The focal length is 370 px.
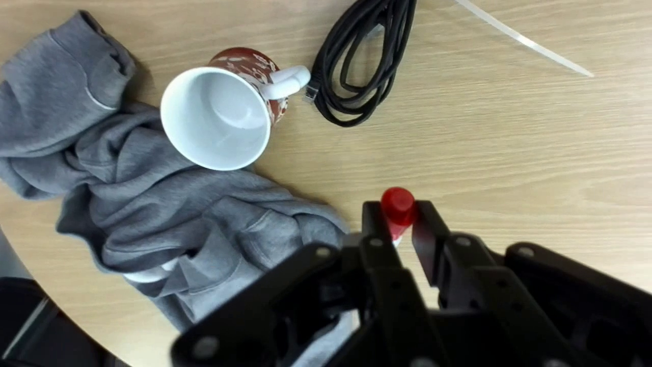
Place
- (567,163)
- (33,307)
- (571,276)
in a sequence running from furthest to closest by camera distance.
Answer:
(33,307)
(567,163)
(571,276)

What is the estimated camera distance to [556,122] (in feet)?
1.264

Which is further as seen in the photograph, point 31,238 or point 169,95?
point 31,238

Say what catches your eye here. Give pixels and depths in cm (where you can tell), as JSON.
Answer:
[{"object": "black coiled cable", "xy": [357, 66]}, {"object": "red cup", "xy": [217, 119], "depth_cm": 39.3}, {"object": "crumpled grey cloth", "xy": [204, 230], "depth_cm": 40.0}, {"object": "marker", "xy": [397, 204], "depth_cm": 16.2}]

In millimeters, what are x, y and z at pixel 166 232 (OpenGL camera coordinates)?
(-171, -50, -394)

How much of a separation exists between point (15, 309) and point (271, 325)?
4.102 ft

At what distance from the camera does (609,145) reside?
392 millimetres

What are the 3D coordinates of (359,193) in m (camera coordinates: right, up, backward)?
(0.036, -0.011, -0.444)

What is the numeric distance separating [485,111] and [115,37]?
1.268ft

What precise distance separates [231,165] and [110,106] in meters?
0.144

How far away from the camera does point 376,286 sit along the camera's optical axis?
0.096m

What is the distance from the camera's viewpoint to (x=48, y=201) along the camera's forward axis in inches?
19.19

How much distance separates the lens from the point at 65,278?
55.8cm

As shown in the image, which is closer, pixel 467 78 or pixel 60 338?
pixel 467 78

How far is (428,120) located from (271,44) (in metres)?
0.179

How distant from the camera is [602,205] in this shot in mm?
425

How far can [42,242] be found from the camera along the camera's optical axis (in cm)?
52.5

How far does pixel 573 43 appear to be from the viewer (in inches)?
13.72
